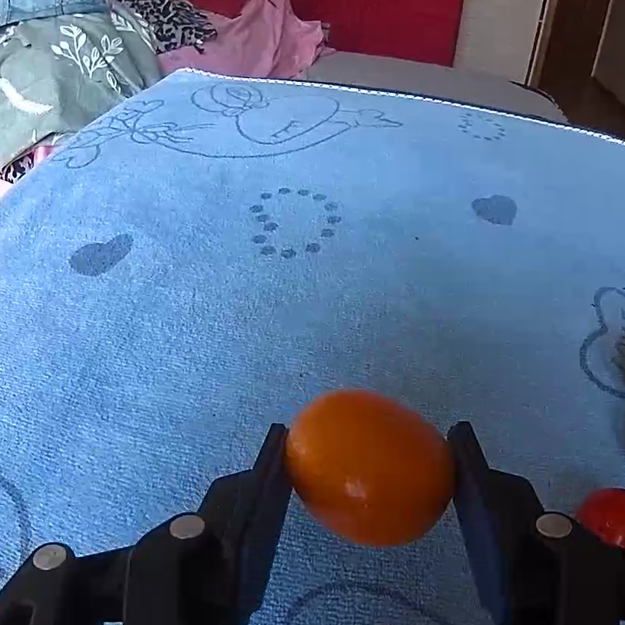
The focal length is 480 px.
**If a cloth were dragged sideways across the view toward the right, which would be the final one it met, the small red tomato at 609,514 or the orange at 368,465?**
the small red tomato

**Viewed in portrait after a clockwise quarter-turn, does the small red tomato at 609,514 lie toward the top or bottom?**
bottom

